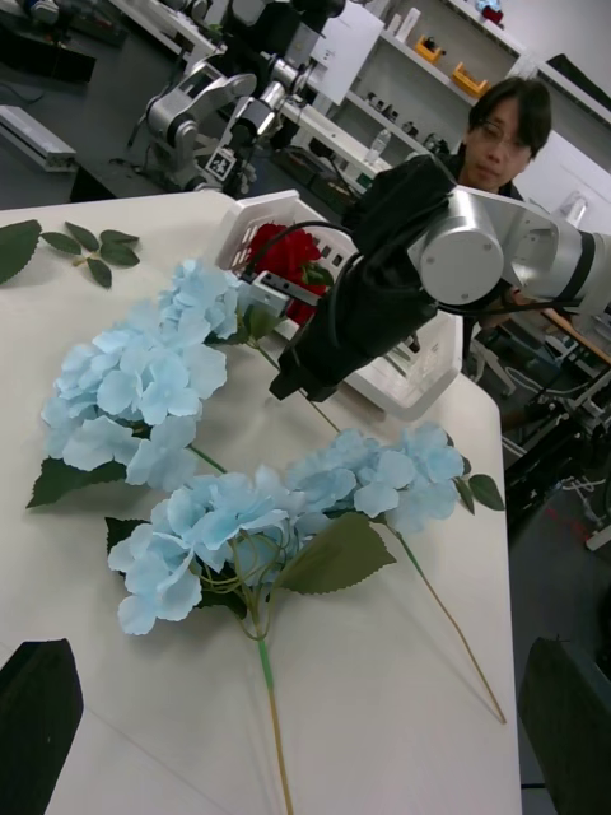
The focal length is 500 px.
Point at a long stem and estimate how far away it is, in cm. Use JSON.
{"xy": [457, 629], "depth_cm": 47.8}
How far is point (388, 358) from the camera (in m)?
0.83
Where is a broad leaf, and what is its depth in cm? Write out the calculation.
Position in the image: (350, 548)
Edges: (290, 589), (376, 534)
Size in pixels = √((376 − 290)² + (589 − 534)²) = 102 px
Actual size ≈ 8.4 cm
Distance = focal length × actual size ÷ size in pixels = 500 × 8.4 ÷ 102 = 41.2 cm
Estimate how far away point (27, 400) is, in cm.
39.8
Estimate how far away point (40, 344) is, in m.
0.45
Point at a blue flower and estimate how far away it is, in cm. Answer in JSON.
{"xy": [164, 460], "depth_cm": 35.9}
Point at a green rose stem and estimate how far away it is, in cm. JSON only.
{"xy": [261, 352], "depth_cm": 64.6}
